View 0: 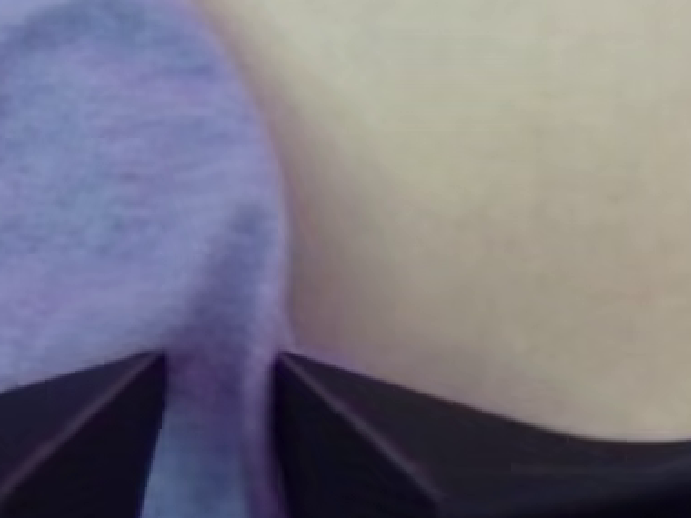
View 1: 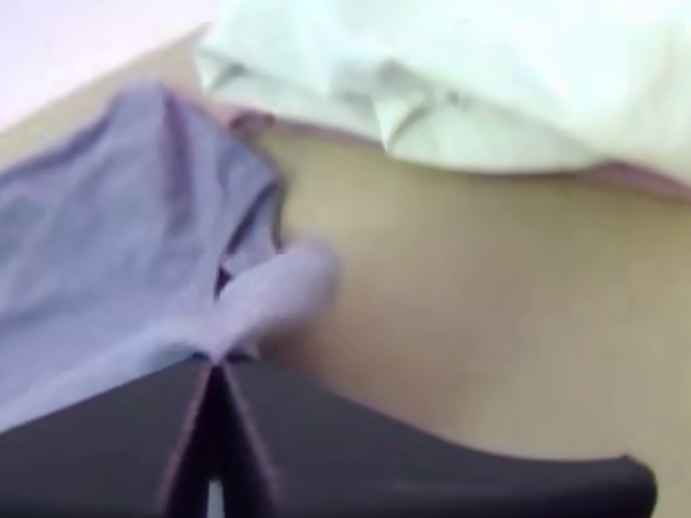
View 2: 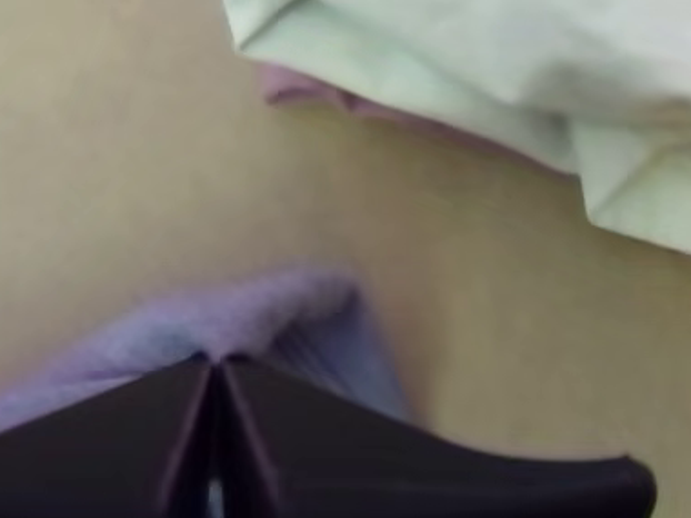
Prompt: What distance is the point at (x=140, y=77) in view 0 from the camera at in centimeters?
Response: 12.5 cm.

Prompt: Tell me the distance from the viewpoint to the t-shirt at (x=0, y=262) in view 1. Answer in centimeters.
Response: 38.0 cm.

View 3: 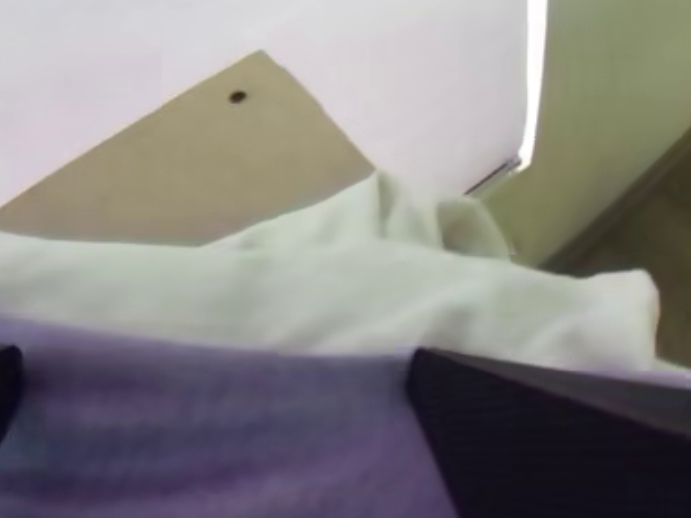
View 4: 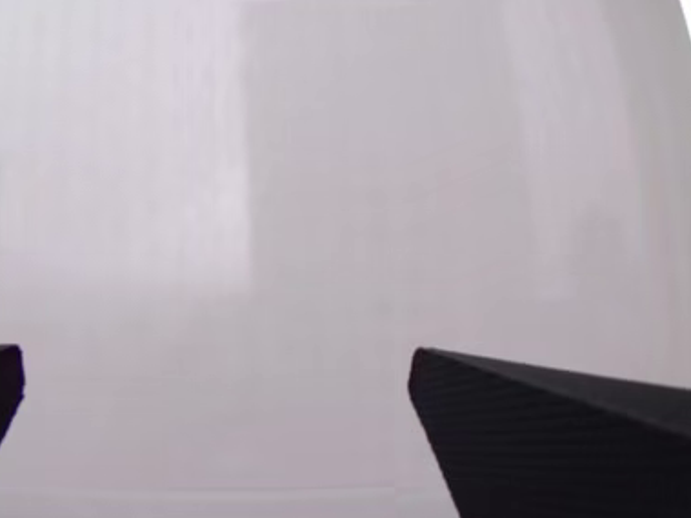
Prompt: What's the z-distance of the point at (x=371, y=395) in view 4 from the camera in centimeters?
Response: 66.4 cm.

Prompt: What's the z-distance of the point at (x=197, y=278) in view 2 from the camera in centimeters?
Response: 20.2 cm.

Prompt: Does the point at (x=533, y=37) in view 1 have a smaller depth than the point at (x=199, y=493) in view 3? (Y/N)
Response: N.

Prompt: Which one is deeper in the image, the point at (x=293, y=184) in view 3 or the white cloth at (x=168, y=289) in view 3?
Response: The point at (x=293, y=184) in view 3.

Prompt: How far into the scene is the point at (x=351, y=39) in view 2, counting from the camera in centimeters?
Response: 16.8 cm.

